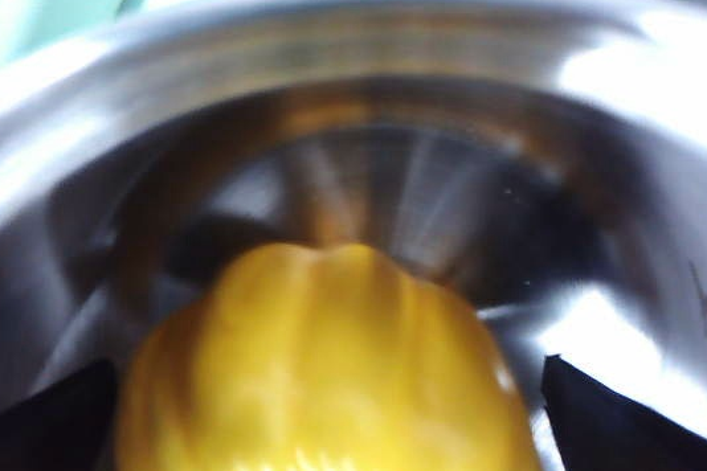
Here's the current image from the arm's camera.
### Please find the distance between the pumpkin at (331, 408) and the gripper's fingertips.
Roughly 2.9 cm.

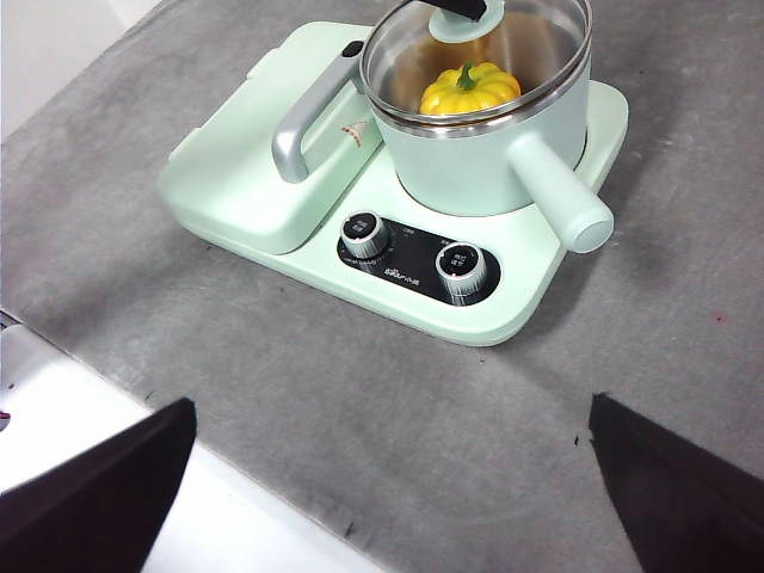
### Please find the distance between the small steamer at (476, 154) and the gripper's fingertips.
Roughly 26.3 cm.

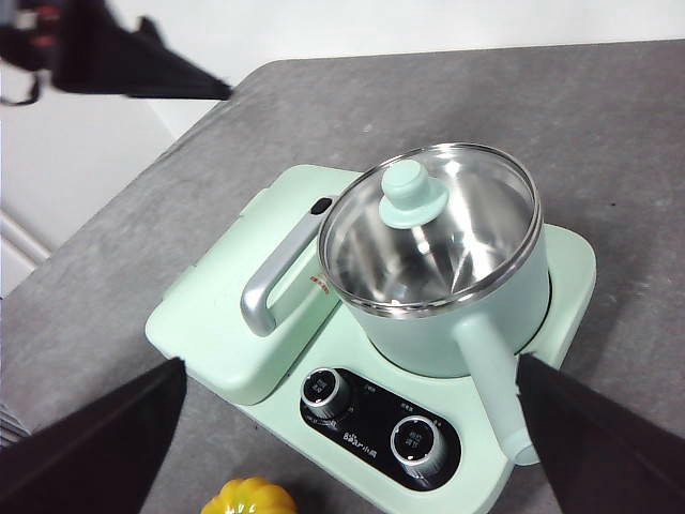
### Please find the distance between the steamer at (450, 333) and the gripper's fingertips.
Roughly 19.5 cm.

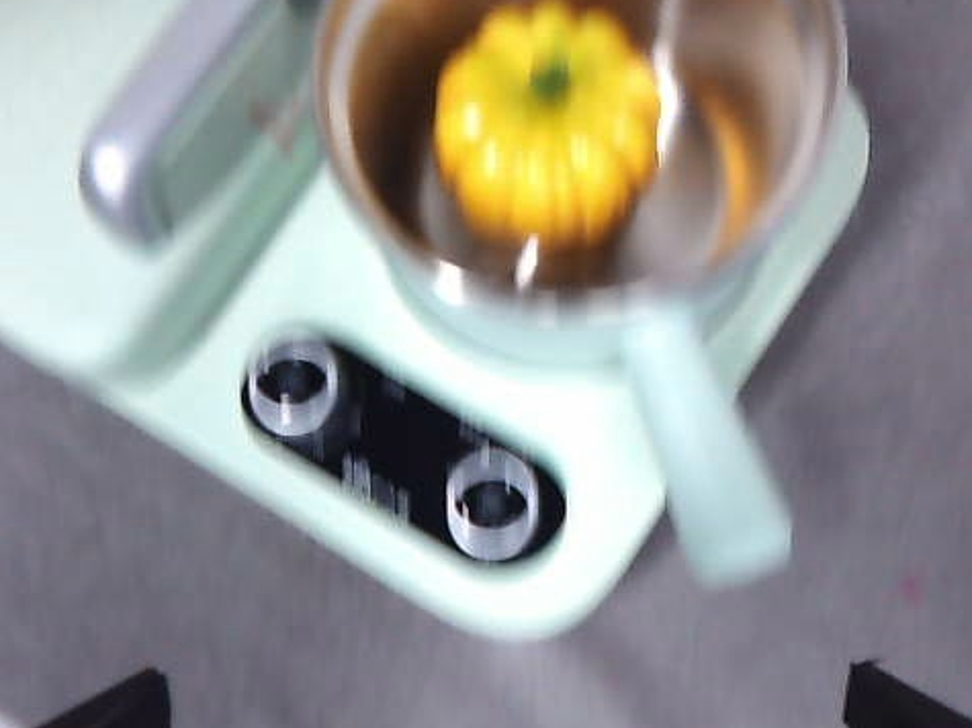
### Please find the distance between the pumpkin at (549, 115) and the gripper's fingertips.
Roughly 23.5 cm.

